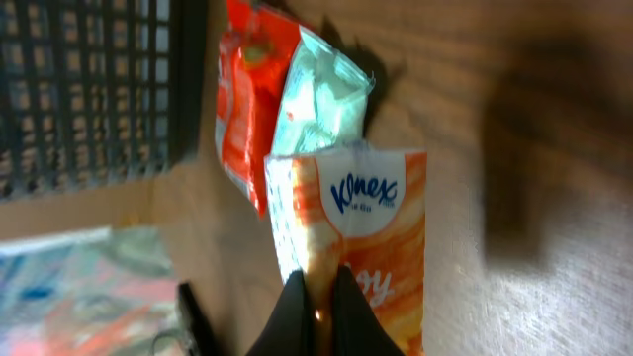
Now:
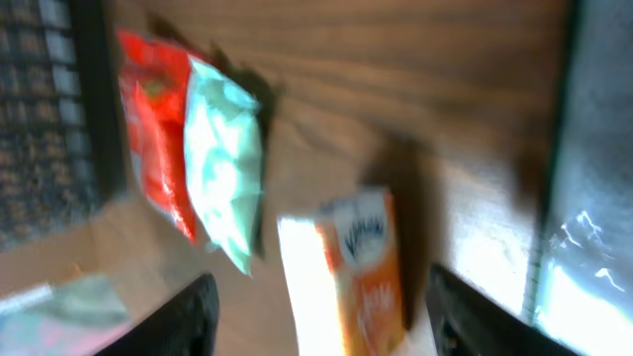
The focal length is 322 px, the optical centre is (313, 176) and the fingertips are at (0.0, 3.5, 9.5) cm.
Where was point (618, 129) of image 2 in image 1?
out of view
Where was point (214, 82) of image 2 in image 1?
[324, 56]
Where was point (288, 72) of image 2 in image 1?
[413, 54]
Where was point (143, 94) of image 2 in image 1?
[243, 61]
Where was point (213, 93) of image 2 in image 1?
[322, 67]
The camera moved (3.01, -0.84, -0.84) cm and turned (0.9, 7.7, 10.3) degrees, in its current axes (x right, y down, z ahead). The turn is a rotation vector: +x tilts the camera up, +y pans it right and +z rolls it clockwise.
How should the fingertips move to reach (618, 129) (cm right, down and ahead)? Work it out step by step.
Same point in image 1: out of view, so can't triangulate
Depth by eye ≈ 8.1 cm
Right of the camera = (x - centre x) · depth / focal length = (618 - 313) · 8.1 / 322 = 7.7 cm
Down from the camera = (y - centre y) · depth / focal length = (129 - 176) · 8.1 / 322 = -1.2 cm
From the fingertips = (right, down, depth) - fingertips = (7.7, -1.2, 8.1) - (0.0, 3.5, 9.5) = (7.7, -4.7, -1.4) cm
Between the fingers? no
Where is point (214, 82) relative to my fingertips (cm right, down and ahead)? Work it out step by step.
Same point in image 1: (324, 56)
Lens distortion: small
Corrected for the turn = (324, 56) rotated by (-0.9, -7.7, -10.3) degrees = (260, 65)
Shift in x = 260 - 214 = 46 px
Pixels from centre = 260 - 313 = -53 px
Depth = (focal length · move right - pixels from centre · move ahead) / shift = (322 · 3.01 - (-53) · (-0.84)) / 46 = (969.22 - 44.52) / 46 = 924.7 / 46 = 20.1 cm
Right of the camera = (x - centre x) · depth / focal length = (214 - 313) · 20.1 / 322 = -6.2 cm
Down from the camera = (y - centre y) · depth / focal length = (82 - 176) · 20.1 / 322 = -5.9 cm
From the fingertips = (right, down, depth) - fingertips = (-6.2, -5.9, 20.1) - (0.0, 3.5, 9.5) = (-6.2, -9.4, 10.6) cm
Between the fingers? no
